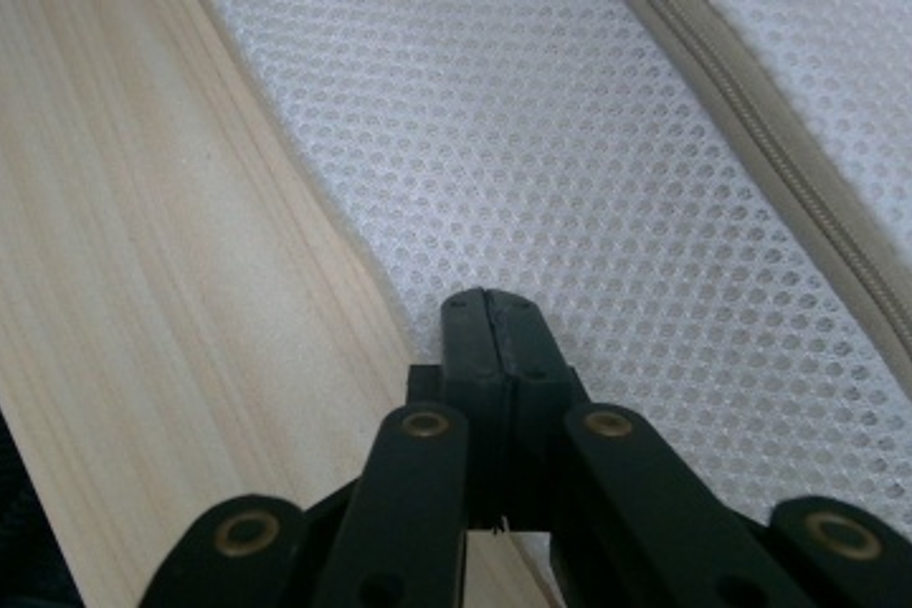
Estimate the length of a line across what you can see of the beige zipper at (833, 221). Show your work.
Actual span ≈ 1.3 cm
Edge pixels: (804, 243), (860, 203)
Span in pixels = √((860 - 804)² + (243 - 203)²) = 69 px
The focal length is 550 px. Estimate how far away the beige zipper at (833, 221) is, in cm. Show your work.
Depth = focal length · actual span / span in pixels = 550 · 1.3 / 69 = 10.4 cm
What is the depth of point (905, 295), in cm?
10.2
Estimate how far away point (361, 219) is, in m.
0.116
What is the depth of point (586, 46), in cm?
11.4
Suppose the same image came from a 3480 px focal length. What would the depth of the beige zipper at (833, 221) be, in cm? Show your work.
Depth = focal length · actual span / span in pixels = 3480 · 1.3 / 69 = 65.6 cm
